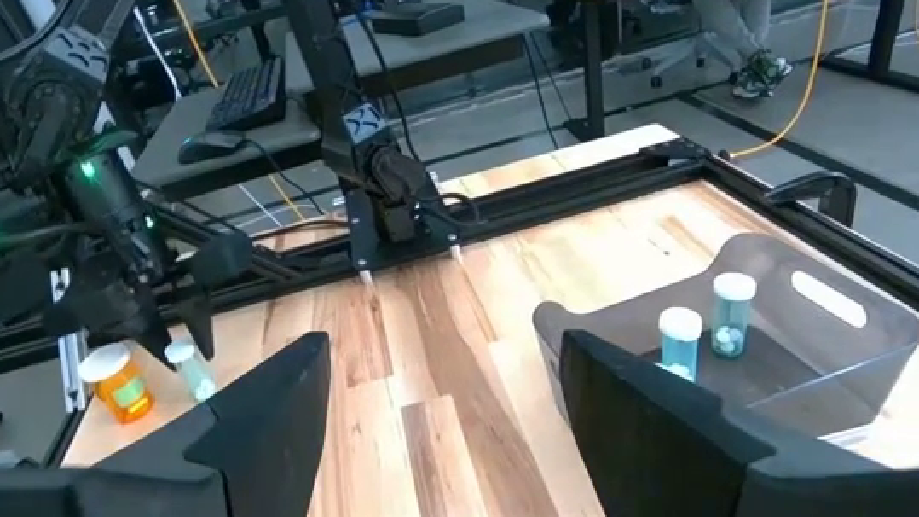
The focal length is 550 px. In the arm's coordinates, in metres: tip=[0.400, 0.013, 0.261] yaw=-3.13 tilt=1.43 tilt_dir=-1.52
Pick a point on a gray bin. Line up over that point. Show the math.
Gray bin: at (807, 335)
Where the gripper would land: below the picture
Offset right in the picture ~ 0.230 m
Offset up in the picture ~ 0.227 m
Picture right, in the arm's axes = (cos(yaw), sin(yaw)) = (cos(-3.13), sin(-3.13)) = (-1.000, -0.012)
Picture up, in the arm's axes = (-sin(yaw), cos(yaw)) = (0.012, -1.000)
Move = offset right * picture right + offset up * picture up = 0.230 * (-1.000, -0.012) + 0.227 * (0.012, -1.000) = (-0.227, -0.230) m
New position = tip + move = (0.400, 0.013) + (-0.227, -0.230) = (0.173, -0.217) m
Length of the move = sqrt((-0.227)**2 + (-0.230)**2) = 0.323 m
Lined up already (within 0.02 m)? 0.323 >= 0.02, so no
